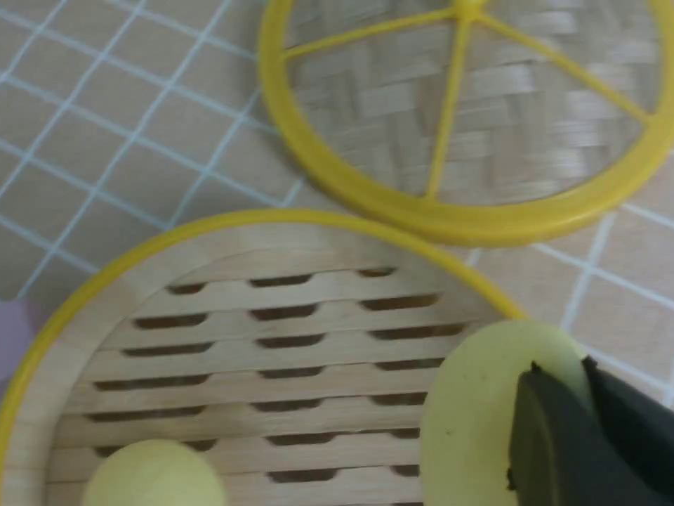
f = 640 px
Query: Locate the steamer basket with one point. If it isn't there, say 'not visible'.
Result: (81, 301)
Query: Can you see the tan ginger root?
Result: No
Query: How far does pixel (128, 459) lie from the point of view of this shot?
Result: Approx. 24.3 cm
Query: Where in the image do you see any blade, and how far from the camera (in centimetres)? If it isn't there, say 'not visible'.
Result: not visible
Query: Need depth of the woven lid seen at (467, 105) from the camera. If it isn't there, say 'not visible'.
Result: Approx. 31.3 cm
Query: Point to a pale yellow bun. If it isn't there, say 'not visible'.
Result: (474, 414)
